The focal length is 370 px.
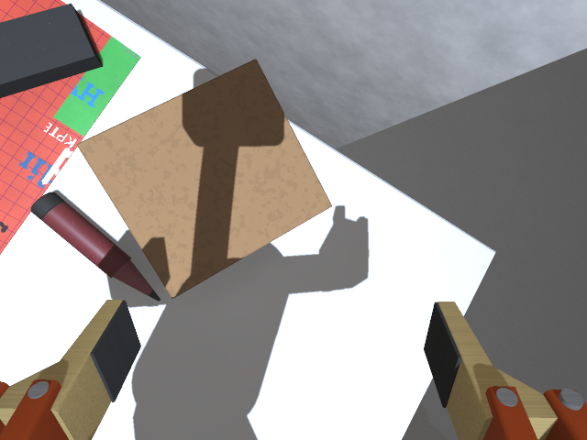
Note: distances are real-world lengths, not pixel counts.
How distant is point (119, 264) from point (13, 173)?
0.307ft

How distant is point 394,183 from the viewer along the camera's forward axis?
120.2cm

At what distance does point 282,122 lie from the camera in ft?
0.72

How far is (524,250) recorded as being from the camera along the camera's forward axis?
1.33m

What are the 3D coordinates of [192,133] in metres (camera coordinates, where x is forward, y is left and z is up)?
(0.207, 0.057, 0.049)

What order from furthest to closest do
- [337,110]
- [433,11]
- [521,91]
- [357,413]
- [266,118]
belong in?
[521,91] → [337,110] → [433,11] → [357,413] → [266,118]

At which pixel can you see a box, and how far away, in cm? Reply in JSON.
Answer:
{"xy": [207, 176], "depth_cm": 21.1}

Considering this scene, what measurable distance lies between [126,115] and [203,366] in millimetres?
196

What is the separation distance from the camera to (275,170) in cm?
21.9

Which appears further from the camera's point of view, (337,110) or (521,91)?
(521,91)

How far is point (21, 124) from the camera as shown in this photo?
0.25 m

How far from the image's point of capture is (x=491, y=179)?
1.28 m

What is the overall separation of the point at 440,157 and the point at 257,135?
115.3 centimetres

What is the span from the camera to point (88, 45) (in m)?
0.24

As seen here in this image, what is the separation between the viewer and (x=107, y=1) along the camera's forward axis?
0.96 m

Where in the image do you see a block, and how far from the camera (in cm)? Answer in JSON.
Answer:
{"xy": [44, 49], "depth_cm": 23.2}

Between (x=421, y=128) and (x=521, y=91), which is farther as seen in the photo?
(x=521, y=91)

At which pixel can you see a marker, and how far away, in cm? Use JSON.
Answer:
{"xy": [90, 241], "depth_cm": 24.6}

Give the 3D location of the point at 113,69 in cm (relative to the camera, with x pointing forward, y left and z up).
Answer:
(25.9, 12.7, 10.6)

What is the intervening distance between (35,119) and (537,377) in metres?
1.70
